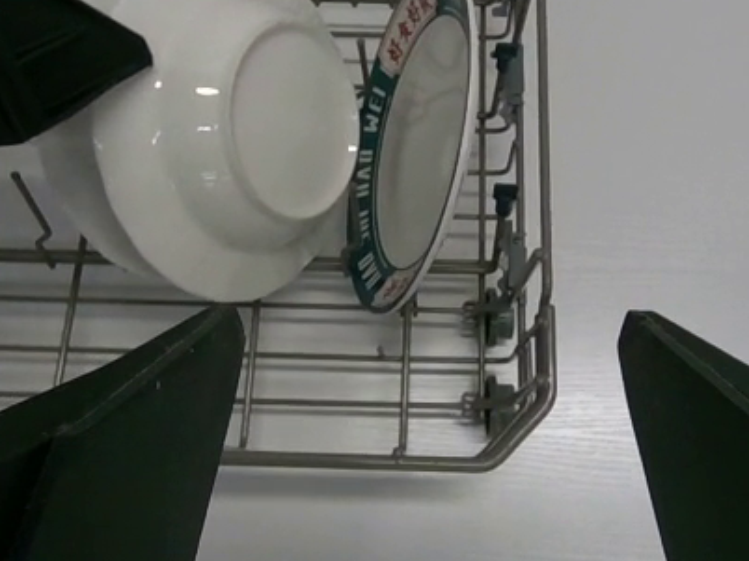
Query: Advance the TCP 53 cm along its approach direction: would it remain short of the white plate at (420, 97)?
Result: no
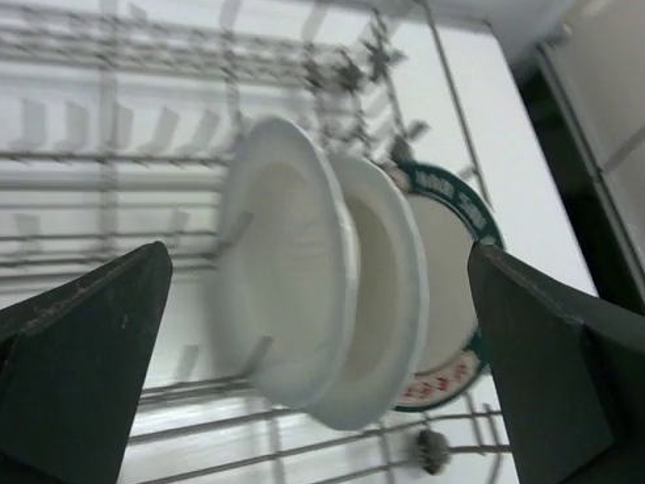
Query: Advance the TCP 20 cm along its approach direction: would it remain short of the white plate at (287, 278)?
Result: no
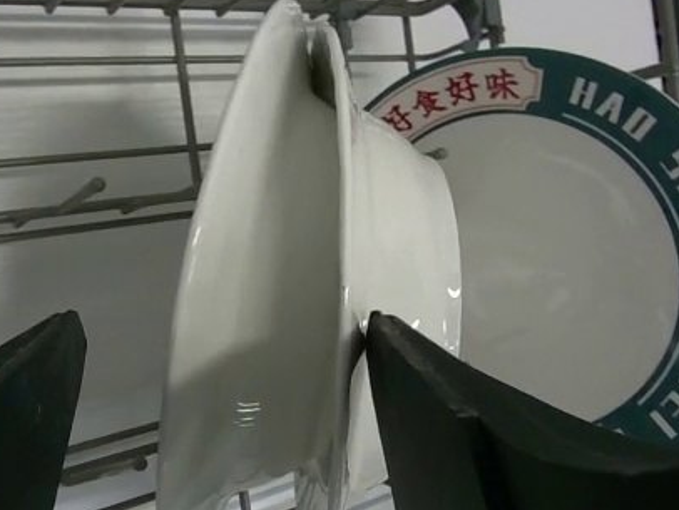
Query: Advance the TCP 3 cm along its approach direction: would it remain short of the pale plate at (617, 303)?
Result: yes
